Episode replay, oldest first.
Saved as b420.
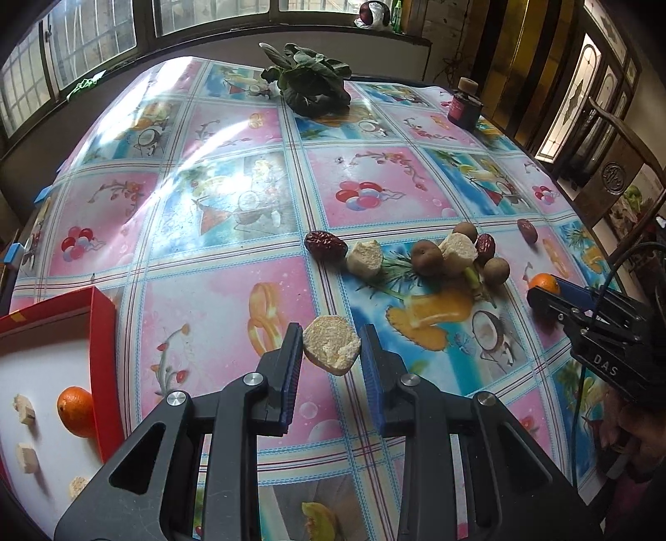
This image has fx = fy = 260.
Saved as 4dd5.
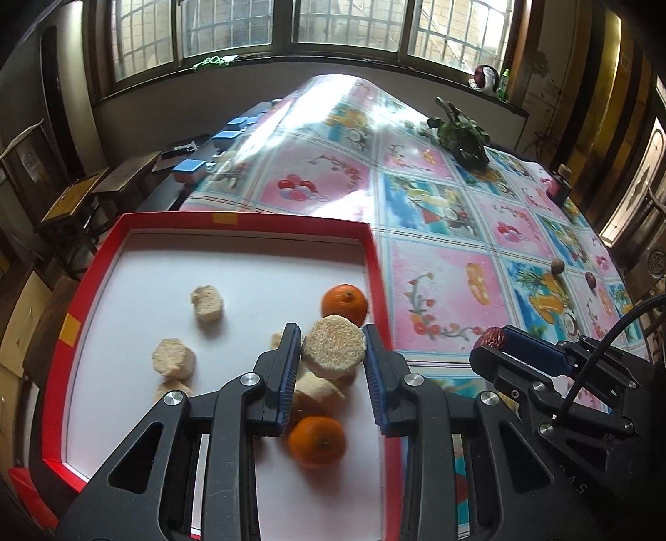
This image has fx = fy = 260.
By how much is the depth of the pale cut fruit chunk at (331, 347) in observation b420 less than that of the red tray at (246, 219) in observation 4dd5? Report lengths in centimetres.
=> 11.5 cm
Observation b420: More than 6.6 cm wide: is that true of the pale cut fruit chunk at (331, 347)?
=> No
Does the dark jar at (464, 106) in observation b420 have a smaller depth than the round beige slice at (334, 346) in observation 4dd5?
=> No
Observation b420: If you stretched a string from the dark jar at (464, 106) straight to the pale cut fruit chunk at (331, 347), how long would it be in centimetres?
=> 45.2 cm
